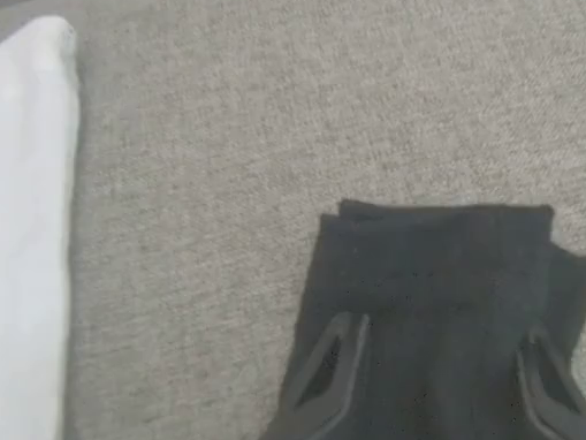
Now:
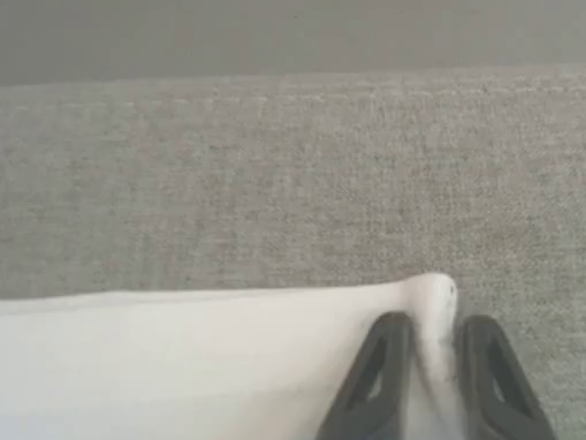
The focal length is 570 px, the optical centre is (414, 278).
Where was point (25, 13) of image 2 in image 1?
out of view
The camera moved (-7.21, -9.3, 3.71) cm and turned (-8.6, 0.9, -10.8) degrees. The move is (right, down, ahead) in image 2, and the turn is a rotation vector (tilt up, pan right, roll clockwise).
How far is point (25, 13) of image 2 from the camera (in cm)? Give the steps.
Match in image 1: out of view, so can't triangulate
Depth by eye ≈ 50.6 cm
